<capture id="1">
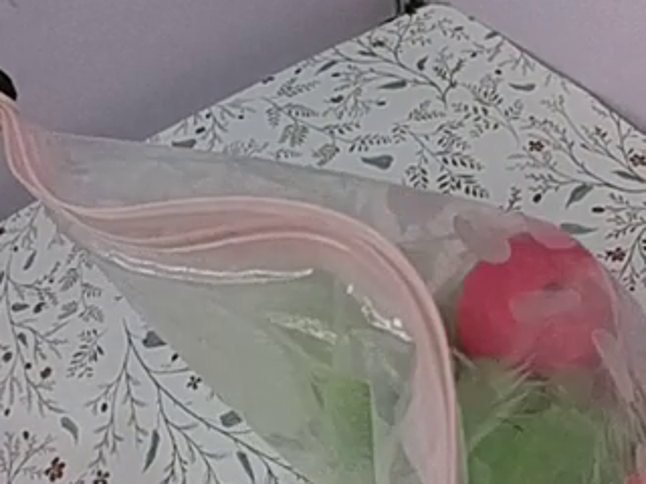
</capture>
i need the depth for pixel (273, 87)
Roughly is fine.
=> Depth: 76 cm.
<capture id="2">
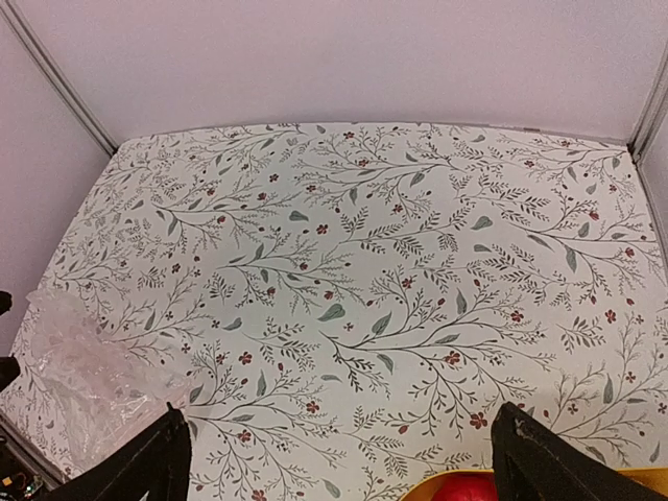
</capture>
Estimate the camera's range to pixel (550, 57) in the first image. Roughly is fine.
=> It's 65 cm away.
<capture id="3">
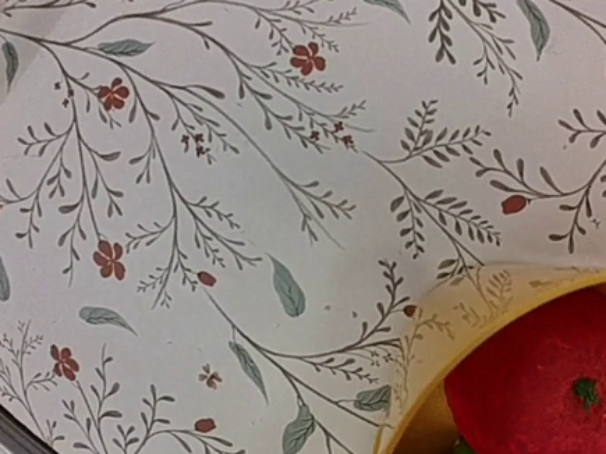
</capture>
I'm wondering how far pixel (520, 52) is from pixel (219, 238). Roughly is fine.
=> Looks like 15 cm.
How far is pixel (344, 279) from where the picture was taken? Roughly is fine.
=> 19 cm or so.
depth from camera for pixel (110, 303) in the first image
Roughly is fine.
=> Roughly 60 cm.
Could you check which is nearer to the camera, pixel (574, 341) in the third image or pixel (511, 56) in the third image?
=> Pixel (574, 341) in the third image, by the look of it.
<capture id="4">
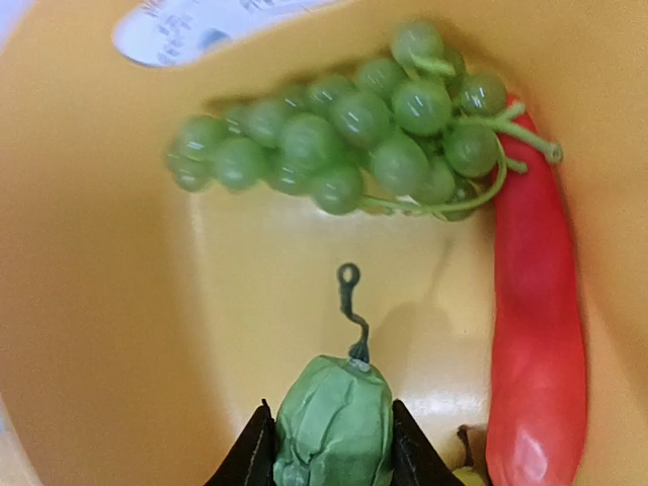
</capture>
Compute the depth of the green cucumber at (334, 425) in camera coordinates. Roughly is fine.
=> Its depth is about 7 cm.
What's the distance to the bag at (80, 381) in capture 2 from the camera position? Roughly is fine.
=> Around 44 cm.
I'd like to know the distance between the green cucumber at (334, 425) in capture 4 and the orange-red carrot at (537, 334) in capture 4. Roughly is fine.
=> About 8 cm, straight-line.
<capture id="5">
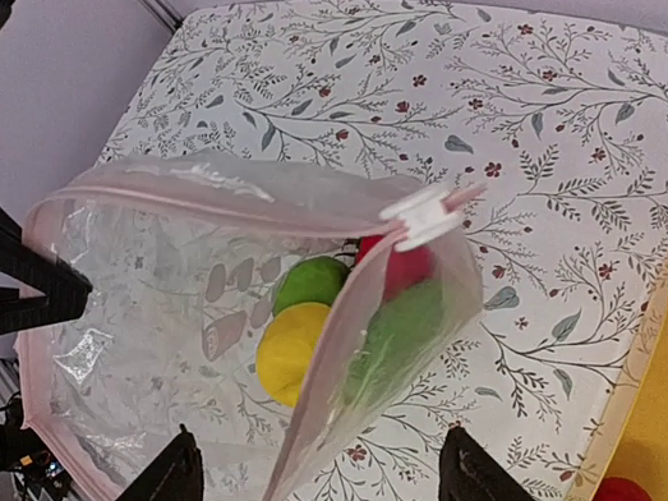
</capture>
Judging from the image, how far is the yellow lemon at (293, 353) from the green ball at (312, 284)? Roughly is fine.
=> Close to 7 cm.
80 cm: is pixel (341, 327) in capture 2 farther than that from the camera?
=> No.
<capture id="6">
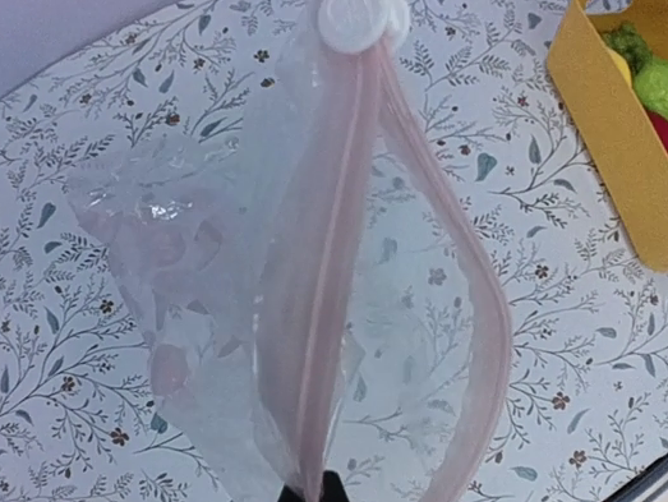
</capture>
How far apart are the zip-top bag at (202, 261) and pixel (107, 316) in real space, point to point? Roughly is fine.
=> Best guess: 11 cm.
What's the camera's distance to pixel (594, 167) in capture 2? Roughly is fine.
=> I'd estimate 45 cm.
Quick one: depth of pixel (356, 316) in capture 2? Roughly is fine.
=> Roughly 41 cm from the viewpoint.
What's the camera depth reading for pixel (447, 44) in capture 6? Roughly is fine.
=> It's roughly 44 cm from the lens.
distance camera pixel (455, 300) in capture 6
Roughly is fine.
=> Pixel (455, 300) in capture 6 sits about 38 cm away.
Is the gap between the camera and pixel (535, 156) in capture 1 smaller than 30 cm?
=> No.
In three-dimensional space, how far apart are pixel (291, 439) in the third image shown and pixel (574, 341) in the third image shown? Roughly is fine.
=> My estimate is 13 cm.
